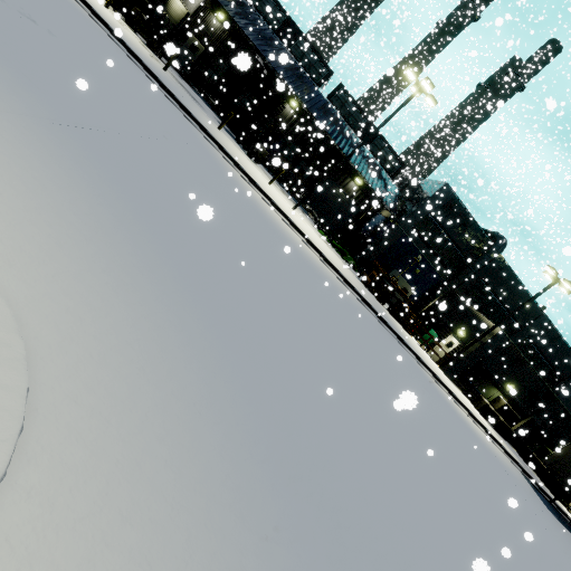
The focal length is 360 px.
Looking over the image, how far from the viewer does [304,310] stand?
8629 millimetres

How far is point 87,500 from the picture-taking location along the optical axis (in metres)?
2.08

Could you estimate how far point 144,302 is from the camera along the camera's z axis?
12.5 feet

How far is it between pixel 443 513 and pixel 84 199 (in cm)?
752

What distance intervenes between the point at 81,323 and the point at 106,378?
0.52 meters

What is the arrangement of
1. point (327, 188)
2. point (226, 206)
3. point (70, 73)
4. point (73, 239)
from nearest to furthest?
point (73, 239) < point (70, 73) < point (226, 206) < point (327, 188)

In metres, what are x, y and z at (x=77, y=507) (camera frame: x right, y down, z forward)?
(-1.13, 1.21, 2.01)

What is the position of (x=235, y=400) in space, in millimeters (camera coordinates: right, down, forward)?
(-526, 1221, 3831)

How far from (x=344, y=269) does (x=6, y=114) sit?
18.0 metres

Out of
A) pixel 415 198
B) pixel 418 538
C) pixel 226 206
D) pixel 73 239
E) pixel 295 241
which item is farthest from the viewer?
pixel 415 198

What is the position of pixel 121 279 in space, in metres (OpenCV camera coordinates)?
(-1.69, -0.06, 3.78)

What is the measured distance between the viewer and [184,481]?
267 cm

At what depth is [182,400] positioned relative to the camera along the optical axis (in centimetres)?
324

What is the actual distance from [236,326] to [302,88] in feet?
98.4

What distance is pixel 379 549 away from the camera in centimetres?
395

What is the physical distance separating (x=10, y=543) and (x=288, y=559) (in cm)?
202

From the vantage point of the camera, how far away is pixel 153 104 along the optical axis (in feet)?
39.1

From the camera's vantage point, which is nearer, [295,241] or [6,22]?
[6,22]

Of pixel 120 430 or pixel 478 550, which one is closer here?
pixel 120 430

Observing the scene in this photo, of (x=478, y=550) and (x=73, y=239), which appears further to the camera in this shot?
(x=478, y=550)

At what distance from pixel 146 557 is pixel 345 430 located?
3.90 metres

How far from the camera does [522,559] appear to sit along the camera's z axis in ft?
27.1

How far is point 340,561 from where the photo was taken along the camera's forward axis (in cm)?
332
